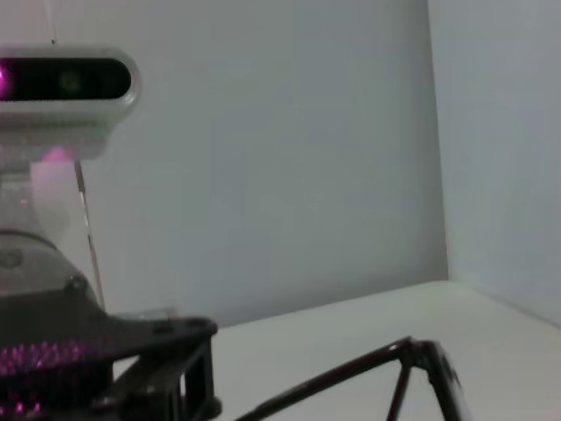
Hey, which is nearer the camera, point (x=262, y=345) or point (x=552, y=230)?
point (x=552, y=230)
Distance of point (x=236, y=306) from the lens?
86.1 centimetres
Let me know the depth of point (x=134, y=192).
79.1 centimetres
How far is point (x=515, y=264) from me, looking through this camera?
76.2 centimetres
Next, the distance between point (x=515, y=264) and point (x=262, y=345).
26.0 centimetres
